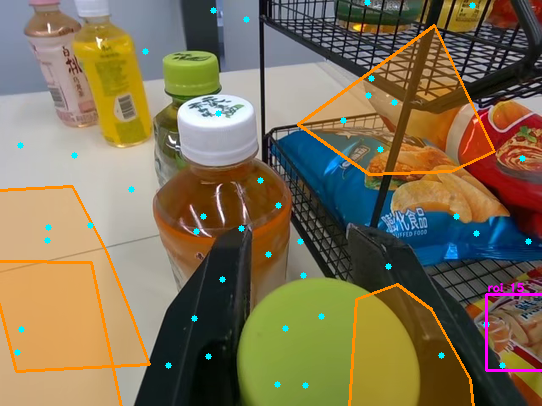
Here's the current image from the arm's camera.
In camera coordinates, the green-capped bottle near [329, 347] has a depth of 58 mm.
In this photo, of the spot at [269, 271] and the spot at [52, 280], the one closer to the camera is the spot at [269, 271].
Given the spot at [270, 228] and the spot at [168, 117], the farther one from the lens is the spot at [168, 117].
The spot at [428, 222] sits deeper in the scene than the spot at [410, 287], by 125 mm.
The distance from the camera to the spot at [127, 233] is 287 mm.
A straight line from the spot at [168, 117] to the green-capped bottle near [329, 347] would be 167 mm long.
